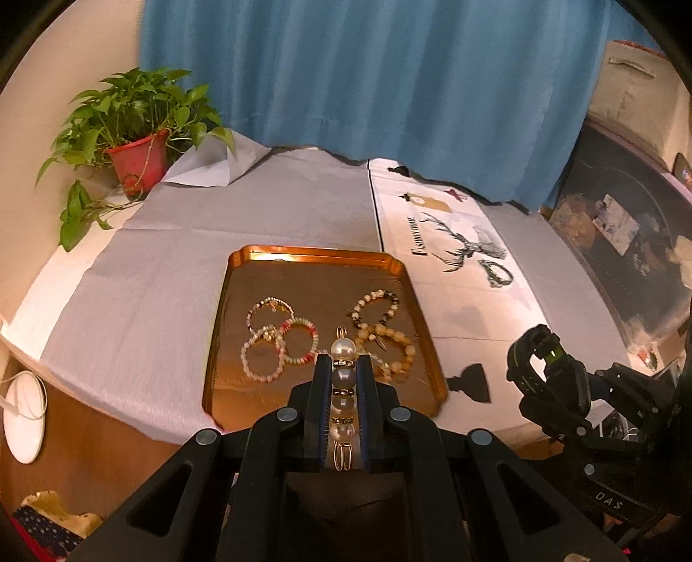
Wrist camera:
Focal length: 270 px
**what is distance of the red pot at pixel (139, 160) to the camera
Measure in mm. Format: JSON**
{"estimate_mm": 369}

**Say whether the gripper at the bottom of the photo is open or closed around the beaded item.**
closed on the beaded item

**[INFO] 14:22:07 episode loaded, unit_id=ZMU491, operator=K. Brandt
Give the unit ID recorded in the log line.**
ZMU491

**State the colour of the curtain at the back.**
blue

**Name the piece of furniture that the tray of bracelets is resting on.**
a cloth-covered table

